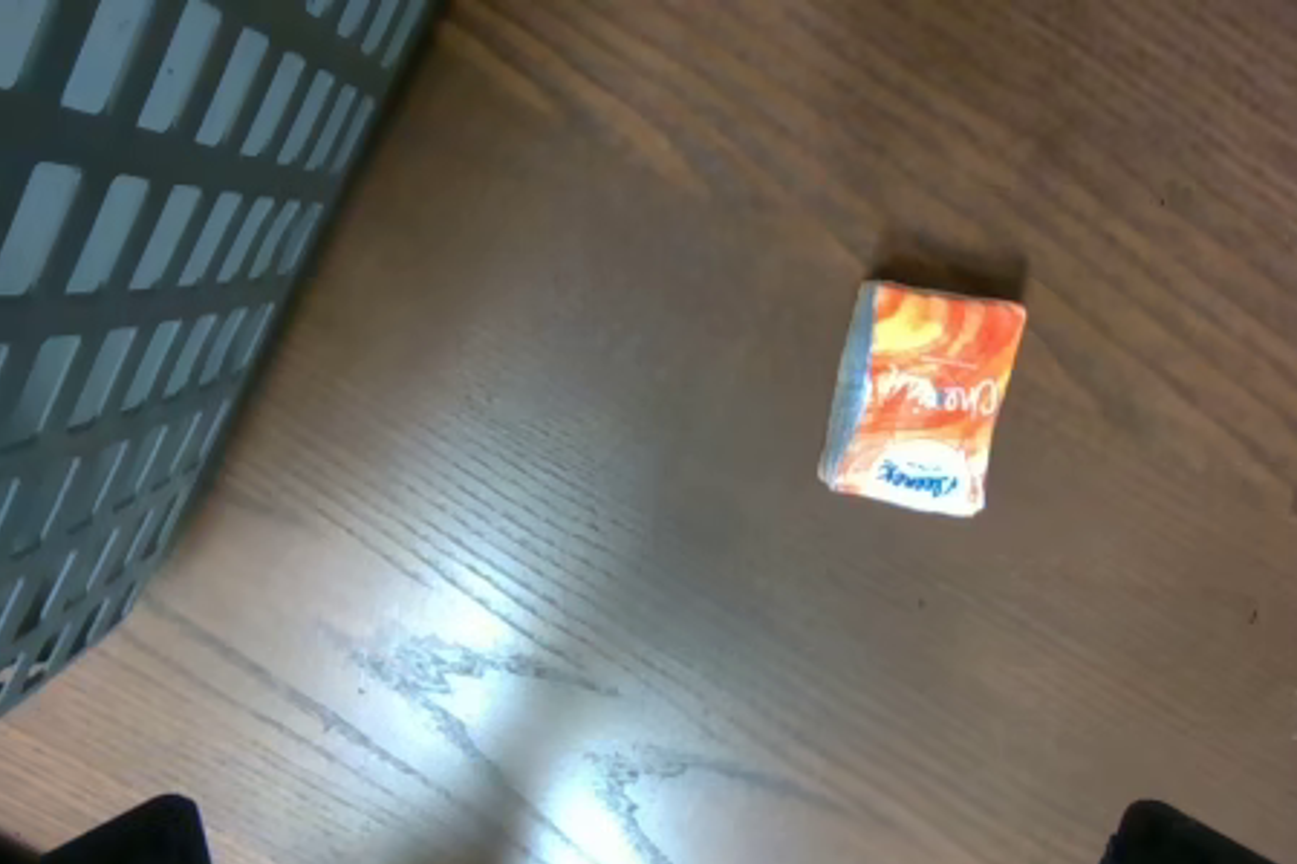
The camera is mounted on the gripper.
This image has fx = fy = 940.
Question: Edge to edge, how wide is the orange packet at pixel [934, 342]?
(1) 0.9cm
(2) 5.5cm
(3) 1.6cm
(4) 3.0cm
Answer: (2) 5.5cm

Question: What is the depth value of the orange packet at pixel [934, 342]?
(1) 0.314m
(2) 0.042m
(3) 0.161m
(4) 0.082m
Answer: (1) 0.314m

